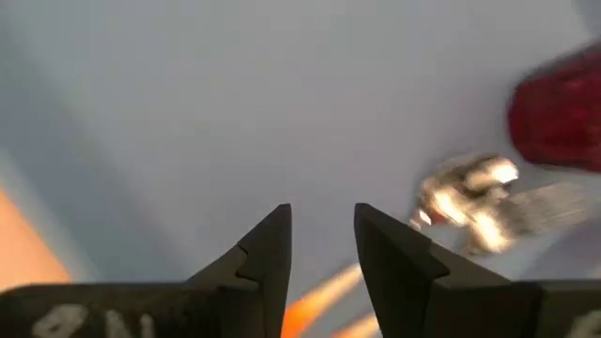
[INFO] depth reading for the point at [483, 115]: 184 millimetres
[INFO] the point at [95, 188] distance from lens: 148 millimetres
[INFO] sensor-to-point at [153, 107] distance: 153 millimetres
